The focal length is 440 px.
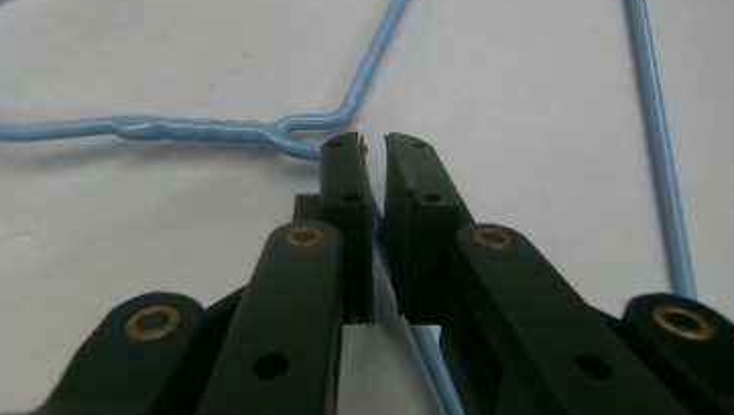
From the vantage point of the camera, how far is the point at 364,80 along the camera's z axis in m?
0.12

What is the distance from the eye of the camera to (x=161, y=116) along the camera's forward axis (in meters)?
0.11

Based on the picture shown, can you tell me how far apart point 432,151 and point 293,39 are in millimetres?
56

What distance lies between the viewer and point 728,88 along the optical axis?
15.4 cm

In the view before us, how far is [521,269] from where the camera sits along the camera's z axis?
6.6cm

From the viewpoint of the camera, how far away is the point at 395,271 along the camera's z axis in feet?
0.29

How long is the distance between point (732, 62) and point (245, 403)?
0.19m

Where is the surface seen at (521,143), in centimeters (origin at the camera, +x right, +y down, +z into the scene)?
(4.5, -1.9, 13.0)

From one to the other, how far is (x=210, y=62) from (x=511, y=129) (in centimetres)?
8.6

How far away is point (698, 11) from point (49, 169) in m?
0.21

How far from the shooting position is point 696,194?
0.461 feet

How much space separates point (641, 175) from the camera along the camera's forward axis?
13.7cm

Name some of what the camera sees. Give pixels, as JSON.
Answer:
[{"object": "blue wire", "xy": [192, 131]}]

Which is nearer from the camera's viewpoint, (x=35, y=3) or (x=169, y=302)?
(x=169, y=302)

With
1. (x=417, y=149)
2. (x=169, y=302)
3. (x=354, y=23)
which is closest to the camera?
(x=169, y=302)

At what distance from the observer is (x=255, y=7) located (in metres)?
0.12

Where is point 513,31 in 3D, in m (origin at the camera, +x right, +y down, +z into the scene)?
(0.045, -0.054, 0.139)

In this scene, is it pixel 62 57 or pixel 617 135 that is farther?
pixel 617 135
